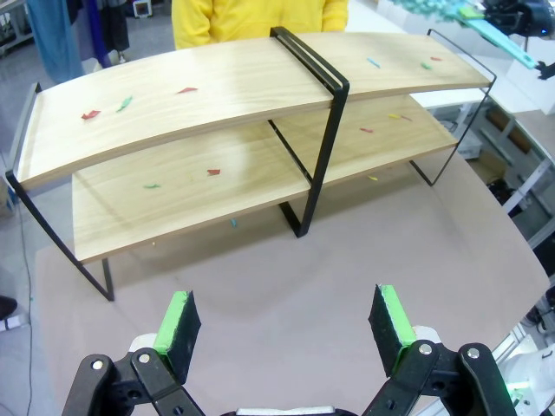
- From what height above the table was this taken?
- The camera is at 56.4 cm.
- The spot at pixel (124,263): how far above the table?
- Its height is 0.0 cm.
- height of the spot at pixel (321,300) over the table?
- It's 0.0 cm up.
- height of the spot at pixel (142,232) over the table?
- Its height is 16.1 cm.
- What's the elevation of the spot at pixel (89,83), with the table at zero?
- It's 34.3 cm up.
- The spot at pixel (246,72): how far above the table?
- Its height is 34.1 cm.
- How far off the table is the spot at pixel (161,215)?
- Its height is 16.1 cm.
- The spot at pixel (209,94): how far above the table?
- Its height is 34.2 cm.
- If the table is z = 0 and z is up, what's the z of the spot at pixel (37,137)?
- Its height is 34.2 cm.
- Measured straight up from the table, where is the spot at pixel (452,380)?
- It's 47.3 cm up.
